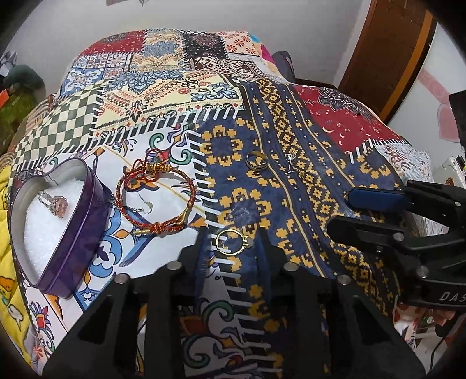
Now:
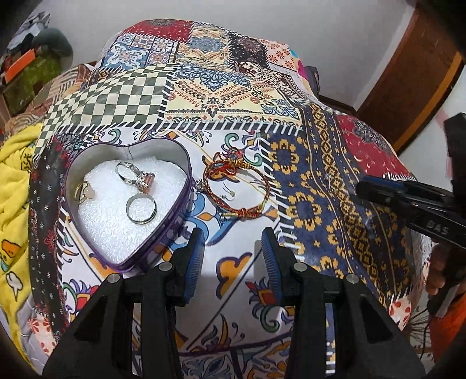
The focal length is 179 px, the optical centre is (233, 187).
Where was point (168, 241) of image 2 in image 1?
[87, 262]
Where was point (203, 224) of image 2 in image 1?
[118, 243]
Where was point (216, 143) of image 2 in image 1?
[141, 149]
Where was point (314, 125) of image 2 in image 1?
[263, 101]
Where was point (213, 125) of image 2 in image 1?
[137, 130]
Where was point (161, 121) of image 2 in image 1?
[91, 139]
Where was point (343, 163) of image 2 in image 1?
[308, 139]
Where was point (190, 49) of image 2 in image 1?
[143, 58]
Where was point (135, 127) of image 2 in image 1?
[70, 151]
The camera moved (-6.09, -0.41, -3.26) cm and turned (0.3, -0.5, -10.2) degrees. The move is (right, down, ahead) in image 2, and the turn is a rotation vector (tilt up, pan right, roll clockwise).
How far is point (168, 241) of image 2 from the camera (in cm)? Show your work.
Same point in image 1: (87, 262)
Lens distortion: too large to triangulate
Depth ≈ 11.4 cm
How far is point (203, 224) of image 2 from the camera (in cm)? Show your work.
Same point in image 1: (118, 243)
Lens distortion: too large to triangulate
Depth ≈ 13.2 cm
